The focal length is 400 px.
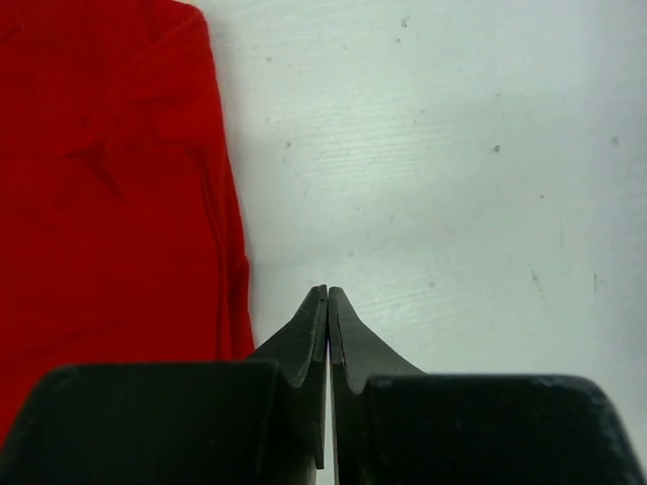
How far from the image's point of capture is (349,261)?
21.4 cm

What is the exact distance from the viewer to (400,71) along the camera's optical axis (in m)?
0.200

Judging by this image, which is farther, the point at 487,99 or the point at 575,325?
the point at 575,325

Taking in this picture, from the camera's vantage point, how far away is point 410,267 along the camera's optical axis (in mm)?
220

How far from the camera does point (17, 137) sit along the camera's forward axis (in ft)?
0.556

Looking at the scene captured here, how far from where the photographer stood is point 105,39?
0.546ft

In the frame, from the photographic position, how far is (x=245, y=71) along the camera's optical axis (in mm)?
189

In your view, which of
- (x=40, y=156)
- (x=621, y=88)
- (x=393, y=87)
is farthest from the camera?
(x=621, y=88)

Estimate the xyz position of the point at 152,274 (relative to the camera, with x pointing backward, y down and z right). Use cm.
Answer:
(-18.7, 1.2, -8.5)

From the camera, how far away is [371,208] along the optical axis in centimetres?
21.1

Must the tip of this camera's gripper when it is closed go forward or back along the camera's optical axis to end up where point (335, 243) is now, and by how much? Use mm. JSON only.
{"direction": "forward", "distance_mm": 61}

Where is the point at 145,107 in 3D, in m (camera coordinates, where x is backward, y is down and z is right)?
(-0.174, -0.062, -0.082)

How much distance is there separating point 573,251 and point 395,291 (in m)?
0.112

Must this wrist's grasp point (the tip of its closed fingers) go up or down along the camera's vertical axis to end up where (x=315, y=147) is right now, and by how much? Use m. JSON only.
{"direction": "up", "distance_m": 0.069}

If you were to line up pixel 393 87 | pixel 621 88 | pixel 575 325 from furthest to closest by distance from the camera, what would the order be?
1. pixel 575 325
2. pixel 621 88
3. pixel 393 87

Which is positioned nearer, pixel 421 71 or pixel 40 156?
pixel 40 156

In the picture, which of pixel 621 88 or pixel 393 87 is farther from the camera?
pixel 621 88

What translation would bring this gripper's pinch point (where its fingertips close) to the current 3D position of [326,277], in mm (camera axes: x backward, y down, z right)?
(-64, -3, -2)

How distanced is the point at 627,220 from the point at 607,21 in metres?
0.113

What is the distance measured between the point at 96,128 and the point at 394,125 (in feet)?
0.460

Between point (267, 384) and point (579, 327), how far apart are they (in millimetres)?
267

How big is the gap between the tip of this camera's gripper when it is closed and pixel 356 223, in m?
0.070

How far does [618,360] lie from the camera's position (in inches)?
10.08

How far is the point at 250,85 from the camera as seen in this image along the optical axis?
0.190 m

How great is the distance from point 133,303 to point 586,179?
0.834 ft

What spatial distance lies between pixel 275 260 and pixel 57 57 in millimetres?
129

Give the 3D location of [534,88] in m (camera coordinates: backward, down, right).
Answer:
(-0.213, -0.087, 0.110)
